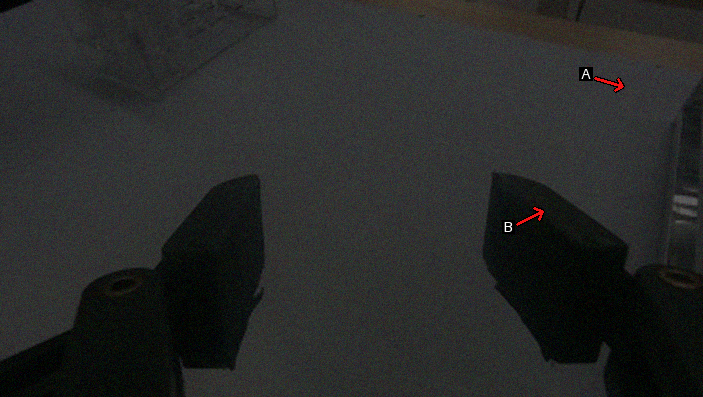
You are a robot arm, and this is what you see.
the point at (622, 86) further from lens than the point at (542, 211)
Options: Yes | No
Yes
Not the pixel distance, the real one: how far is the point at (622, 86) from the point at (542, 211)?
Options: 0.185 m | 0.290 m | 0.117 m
0.290 m
